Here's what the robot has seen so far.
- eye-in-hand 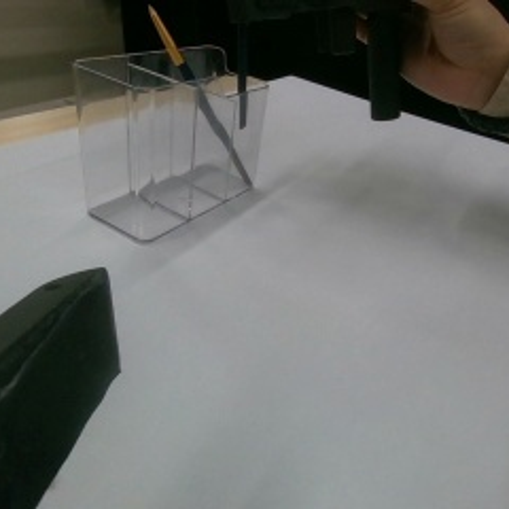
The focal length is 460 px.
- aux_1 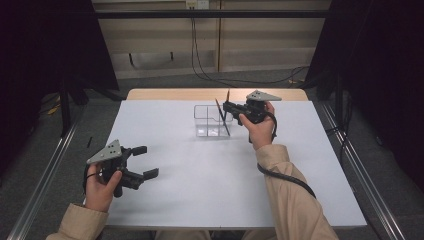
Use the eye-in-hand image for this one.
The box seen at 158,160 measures 0.129 meters across.
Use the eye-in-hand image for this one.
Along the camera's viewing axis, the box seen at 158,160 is 0.276 meters out.
